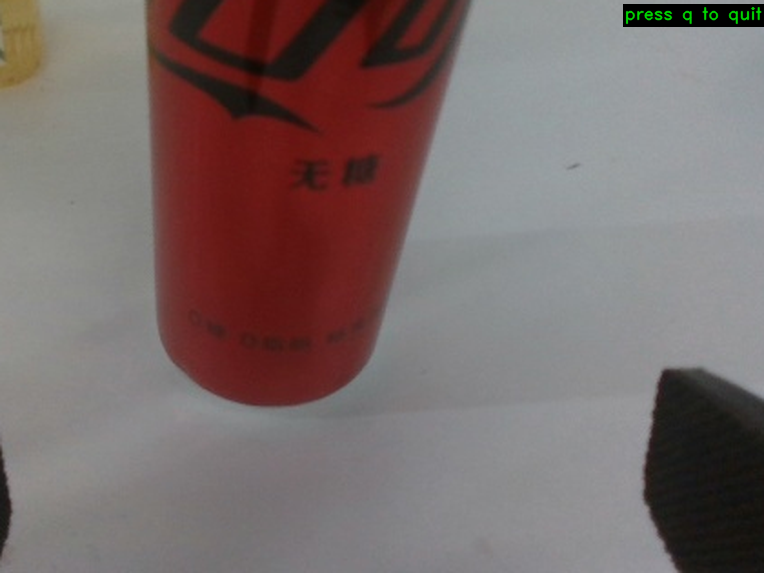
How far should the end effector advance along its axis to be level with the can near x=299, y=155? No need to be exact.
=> 4 cm.
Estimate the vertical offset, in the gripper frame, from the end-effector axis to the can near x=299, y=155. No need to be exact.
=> Up 3 cm.
